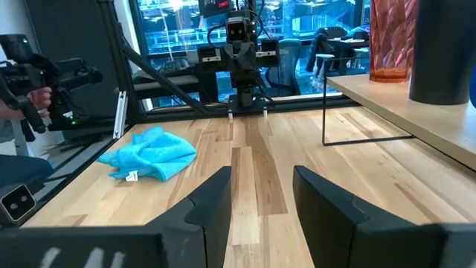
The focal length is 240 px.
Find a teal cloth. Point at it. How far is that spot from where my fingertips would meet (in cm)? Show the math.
Where the fingertips would meet: pixel (266, 176), depth ≈ 10.9 cm
Teal cloth: pixel (159, 153), depth ≈ 48.8 cm
Ahead = object depth − fingertip depth = 48.8 − 10.9 = 37.9 cm
Right of the fingertips ≈ -17.9 cm
Down from the fingertips ≈ 1.9 cm
Distance = √(ahead² + right² + down²) = √(37.9² + (-17.9)² + 1.9²) = 42.0 cm
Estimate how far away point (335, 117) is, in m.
0.69
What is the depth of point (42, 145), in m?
2.57
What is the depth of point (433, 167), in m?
0.42
